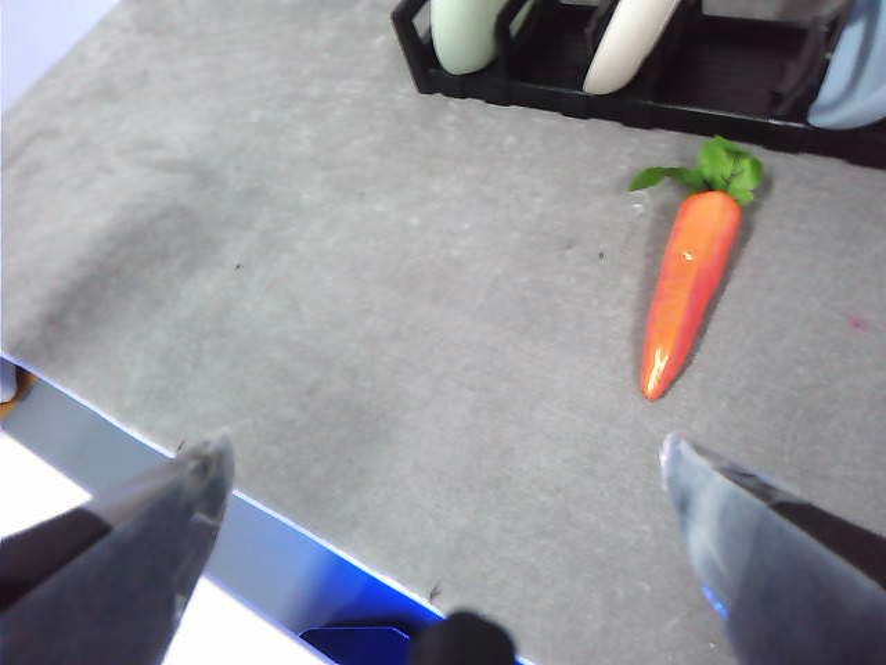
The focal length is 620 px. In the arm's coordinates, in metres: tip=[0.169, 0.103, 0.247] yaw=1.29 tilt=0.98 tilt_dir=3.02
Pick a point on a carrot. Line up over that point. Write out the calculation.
Carrot: pixel (724, 179)
Where the gripper would land: (550, 630)
Offset right in the image ~ 0.138 m
Offset up in the image ~ 0.261 m
Image right, in the arm's axes = (cos(yaw), sin(yaw)) = (cos(1.29), sin(1.29)) = (0.277, 0.961)
Image up, in the arm's axes = (-sin(yaw), cos(yaw)) = (-0.961, 0.277)
Move = offset right * image right + offset up * image up = 0.138 * (0.277, 0.961) + 0.261 * (-0.961, 0.277) = (-0.213, 0.205) m
Goal = tip + move = (0.169, 0.103) + (-0.213, 0.205) = (-0.044, 0.308) m
Distance to move = sqrt((-0.213)**2 + 0.205**2) = 0.296 m
Lined up before moving (within 0.02 m)? 0.296 >= 0.02, so no
